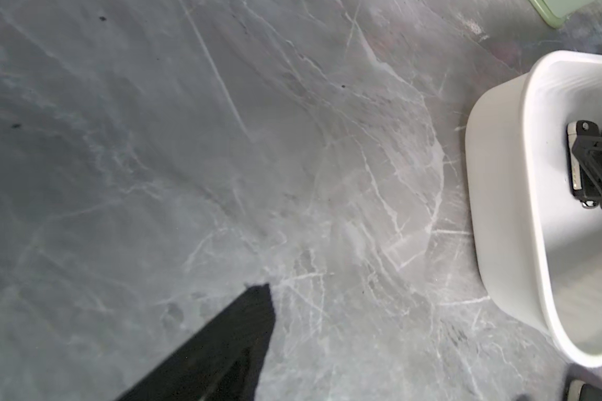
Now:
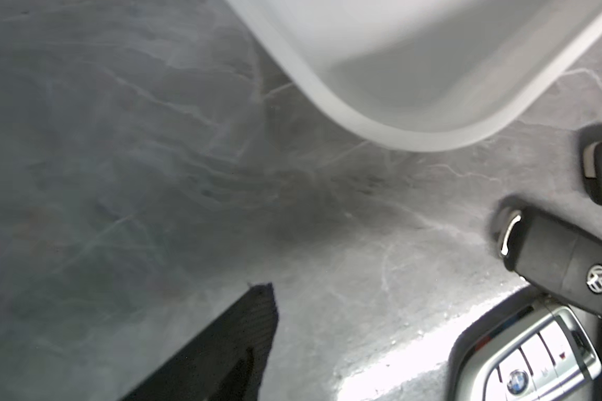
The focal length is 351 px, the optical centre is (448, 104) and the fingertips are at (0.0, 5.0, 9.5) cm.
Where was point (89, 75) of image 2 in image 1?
[352, 151]
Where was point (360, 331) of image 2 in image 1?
out of view
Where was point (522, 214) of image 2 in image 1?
out of view
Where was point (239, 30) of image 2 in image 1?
[439, 175]
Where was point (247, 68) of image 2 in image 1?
[432, 204]
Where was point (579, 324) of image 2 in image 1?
out of view
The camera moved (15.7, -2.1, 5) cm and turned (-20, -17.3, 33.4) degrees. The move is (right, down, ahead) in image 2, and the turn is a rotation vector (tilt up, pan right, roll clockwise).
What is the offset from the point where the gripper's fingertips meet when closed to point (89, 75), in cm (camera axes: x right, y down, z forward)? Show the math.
Match in image 1: (352, 151)
Lens distortion: small
Without the rotation = (352, 151) rotated by (20, 17.3, -33.4) degrees = (461, 47)
Disparity in x = 461 - 89 = 372 px
Pixels from centre = 461 - 448 = 13 px
Depth = (focal length × move right - pixels from centre × move ahead) / disparity = (351 × 15.7 - 13 × 5) / 372 = (5510.7 - 65) / 372 = 5445.7 / 372 = 14.6 cm
Right of the camera = (x - centre x) × depth / focal length = (89 - 448) × 14.6 / 351 = -14.9 cm
Down from the camera = (y - centre y) × depth / focal length = (75 - 104) × 14.6 / 351 = -1.2 cm
Offset = (right, down, depth) - fingertips = (-14.9, -1.2, 14.6) - (0.0, 5.0, 9.5) = (-14.9, -6.2, 5.1) cm
Between the fingers? no
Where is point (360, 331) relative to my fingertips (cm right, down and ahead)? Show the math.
Match in image 1: out of view, so can't triangulate
Estimated depth ≈ 16.0 cm
Right of the camera ≈ -4.0 cm
Down from the camera ≈ 9.7 cm
Offset = (right, down, depth) - fingertips = (-4.0, 9.7, 16.0) - (0.0, 5.0, 9.5) = (-4.0, 4.7, 6.5) cm
Between the fingers? no
